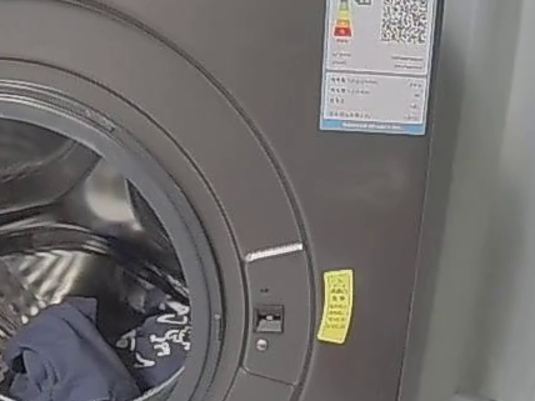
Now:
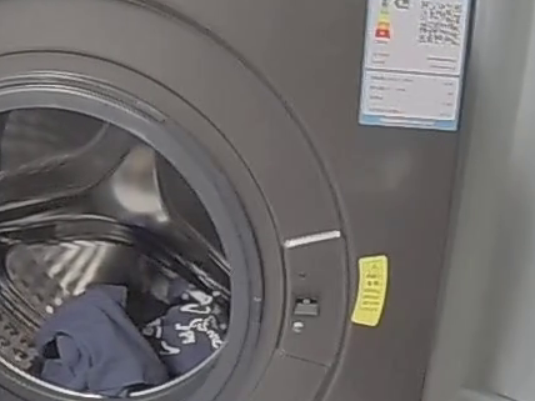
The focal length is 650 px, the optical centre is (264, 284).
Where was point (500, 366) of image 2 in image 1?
[493, 371]
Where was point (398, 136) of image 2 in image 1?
[361, 142]
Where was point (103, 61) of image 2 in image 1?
[50, 68]
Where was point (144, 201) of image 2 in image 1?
[116, 210]
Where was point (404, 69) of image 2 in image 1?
[366, 69]
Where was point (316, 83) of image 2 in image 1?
[273, 86]
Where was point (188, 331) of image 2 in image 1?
[163, 343]
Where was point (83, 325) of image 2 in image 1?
[48, 340]
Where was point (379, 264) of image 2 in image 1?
[344, 278]
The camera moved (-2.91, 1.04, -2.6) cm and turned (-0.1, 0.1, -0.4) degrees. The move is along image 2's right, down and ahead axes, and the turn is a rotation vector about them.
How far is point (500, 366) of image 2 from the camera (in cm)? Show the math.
Same point in image 1: (493, 371)
Lens distortion: too large to triangulate
Depth ≈ 120.1 cm
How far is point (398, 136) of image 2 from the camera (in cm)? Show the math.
Same point in image 1: (361, 142)
Lens distortion: small
Corrected for the turn = (361, 142) rotated by (0.1, -0.1, 0.4) degrees = (361, 142)
Parallax in x = 361 - 398 = -37 px
Pixels from centre = 361 - 264 = 97 px
Depth = (focal length × move right - pixels from centre × move ahead) / parallax = (650 × (-2.91) - 97 × (-2.6)) / (-37) = (-1891.5 - (-252.2)) / (-37) = -1639.3 / (-37) = 44.3 cm
